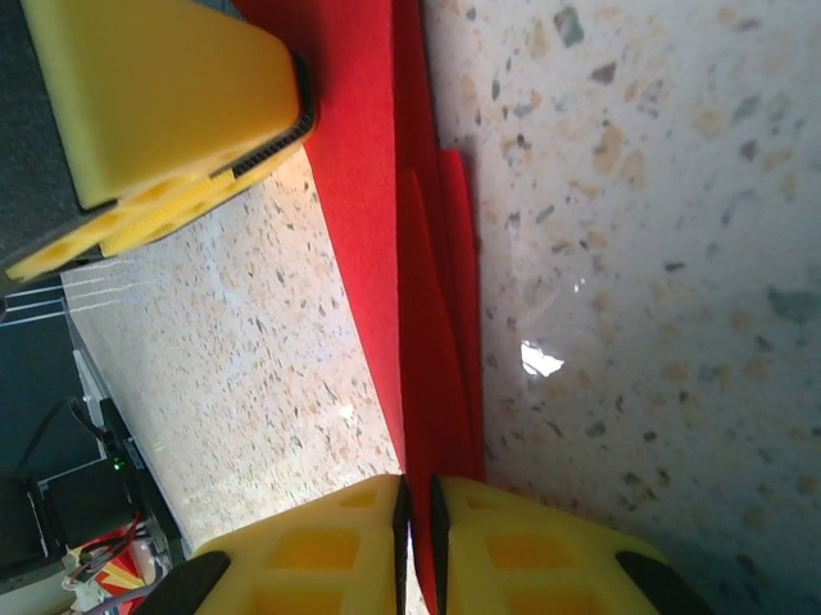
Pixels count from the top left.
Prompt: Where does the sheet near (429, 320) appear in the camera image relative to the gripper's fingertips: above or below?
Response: above

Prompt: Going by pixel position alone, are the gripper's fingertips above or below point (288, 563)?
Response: above

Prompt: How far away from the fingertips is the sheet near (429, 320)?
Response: 35mm

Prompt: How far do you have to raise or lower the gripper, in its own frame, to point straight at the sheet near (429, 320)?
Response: up by 34mm

